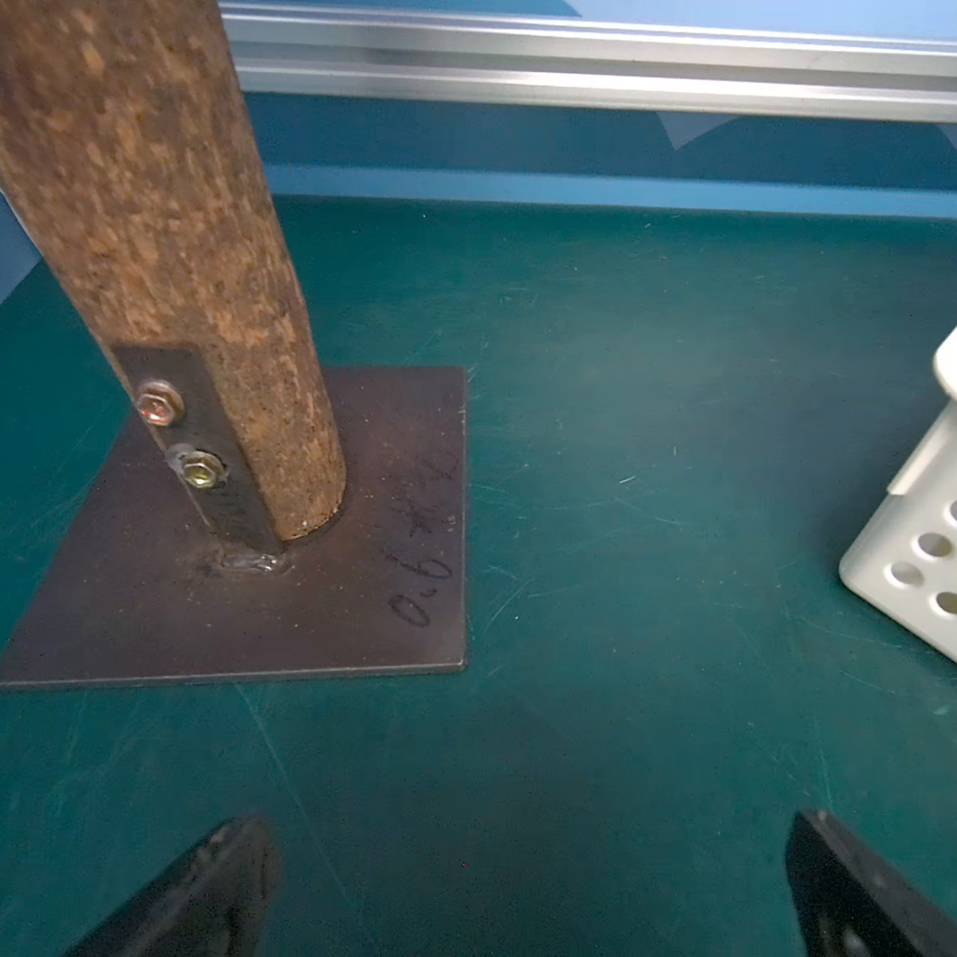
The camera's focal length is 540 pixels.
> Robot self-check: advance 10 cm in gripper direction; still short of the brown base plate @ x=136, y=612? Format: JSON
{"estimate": false}
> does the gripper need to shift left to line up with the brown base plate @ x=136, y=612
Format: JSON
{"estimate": true}
